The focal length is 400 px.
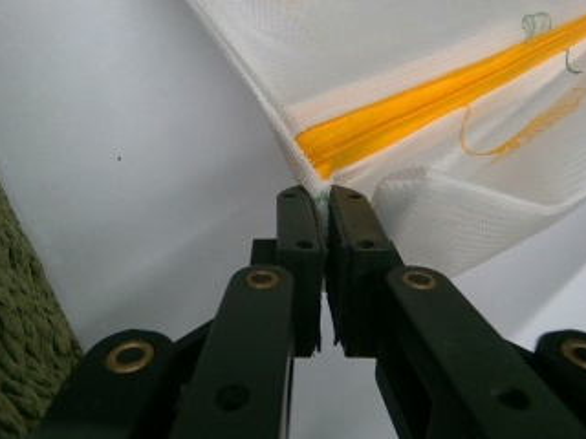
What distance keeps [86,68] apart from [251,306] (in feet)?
0.464

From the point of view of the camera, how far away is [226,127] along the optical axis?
0.162 meters

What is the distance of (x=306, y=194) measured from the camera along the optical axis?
0.114 metres

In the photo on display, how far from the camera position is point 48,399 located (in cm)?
7.8

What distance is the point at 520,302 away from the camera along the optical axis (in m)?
0.157

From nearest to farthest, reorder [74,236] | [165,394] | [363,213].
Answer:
[165,394] < [363,213] < [74,236]

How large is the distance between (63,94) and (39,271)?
2.96 inches

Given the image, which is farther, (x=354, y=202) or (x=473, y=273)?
(x=473, y=273)

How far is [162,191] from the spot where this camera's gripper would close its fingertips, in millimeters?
70

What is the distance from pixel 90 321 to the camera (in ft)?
0.417

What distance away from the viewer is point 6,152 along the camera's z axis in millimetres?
141

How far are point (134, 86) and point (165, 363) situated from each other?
5.27 inches

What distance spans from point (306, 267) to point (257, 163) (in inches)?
3.31

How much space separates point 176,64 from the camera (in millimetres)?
168

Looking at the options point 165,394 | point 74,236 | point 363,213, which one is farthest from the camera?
point 74,236

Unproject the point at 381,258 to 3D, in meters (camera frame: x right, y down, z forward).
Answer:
(0.018, 0.008, 0.082)

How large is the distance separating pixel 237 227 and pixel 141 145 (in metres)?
0.049

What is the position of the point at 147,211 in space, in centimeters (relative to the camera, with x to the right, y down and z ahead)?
(-5.3, -0.3, 14.4)

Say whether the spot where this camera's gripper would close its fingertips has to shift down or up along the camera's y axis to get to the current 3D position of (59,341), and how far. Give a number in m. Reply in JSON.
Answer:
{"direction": "down", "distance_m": 0.025}

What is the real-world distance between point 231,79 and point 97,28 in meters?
0.060

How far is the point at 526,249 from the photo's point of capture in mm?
166

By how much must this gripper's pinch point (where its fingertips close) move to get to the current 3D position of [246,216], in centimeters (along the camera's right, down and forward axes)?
(-2.7, -0.9, 3.7)

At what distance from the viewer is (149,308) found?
5.20 inches

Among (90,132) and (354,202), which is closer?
(354,202)

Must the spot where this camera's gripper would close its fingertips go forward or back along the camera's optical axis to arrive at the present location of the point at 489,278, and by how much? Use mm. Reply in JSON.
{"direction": "forward", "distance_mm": 44}

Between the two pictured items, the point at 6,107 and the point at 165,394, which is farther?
the point at 6,107

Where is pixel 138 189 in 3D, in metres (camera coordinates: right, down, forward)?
(-0.057, -0.011, 0.146)
